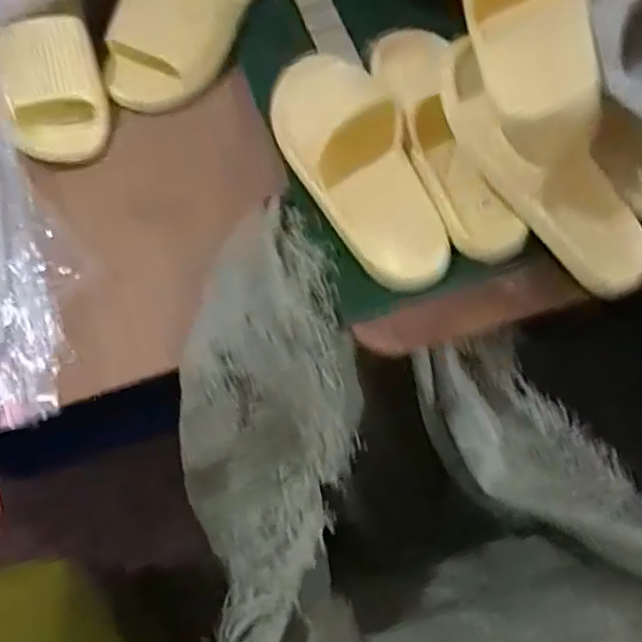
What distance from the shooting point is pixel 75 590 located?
654 millimetres

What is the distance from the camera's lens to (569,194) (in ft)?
1.834

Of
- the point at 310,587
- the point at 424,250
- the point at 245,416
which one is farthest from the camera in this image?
the point at 310,587

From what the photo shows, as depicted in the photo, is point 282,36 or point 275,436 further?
point 282,36

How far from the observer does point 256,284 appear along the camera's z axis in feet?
2.024

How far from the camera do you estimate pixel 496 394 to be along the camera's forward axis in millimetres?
721

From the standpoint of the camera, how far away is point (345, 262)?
2.026 ft

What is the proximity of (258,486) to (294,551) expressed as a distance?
92 mm

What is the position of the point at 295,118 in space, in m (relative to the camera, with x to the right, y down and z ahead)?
(-0.024, -0.199, 0.652)

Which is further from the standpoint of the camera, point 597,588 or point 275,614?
point 597,588

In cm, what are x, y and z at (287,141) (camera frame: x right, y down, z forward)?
(-3.1, -17.3, 64.0)

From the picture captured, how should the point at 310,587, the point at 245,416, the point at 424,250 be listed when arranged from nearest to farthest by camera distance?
the point at 424,250
the point at 245,416
the point at 310,587

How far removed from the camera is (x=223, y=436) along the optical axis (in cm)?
67.7

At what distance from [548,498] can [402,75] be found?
0.478m

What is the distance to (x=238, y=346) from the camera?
61.9 cm

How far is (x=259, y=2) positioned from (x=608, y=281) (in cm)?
50.7

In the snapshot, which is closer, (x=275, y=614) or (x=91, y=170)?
(x=275, y=614)

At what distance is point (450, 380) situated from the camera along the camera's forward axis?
72.6 cm

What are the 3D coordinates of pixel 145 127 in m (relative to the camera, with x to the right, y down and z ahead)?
(-0.192, -0.212, 0.731)

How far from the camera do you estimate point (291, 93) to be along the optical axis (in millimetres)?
667

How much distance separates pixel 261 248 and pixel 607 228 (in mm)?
315

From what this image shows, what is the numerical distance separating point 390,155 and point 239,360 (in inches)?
9.60

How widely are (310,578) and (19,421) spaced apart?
0.379 m
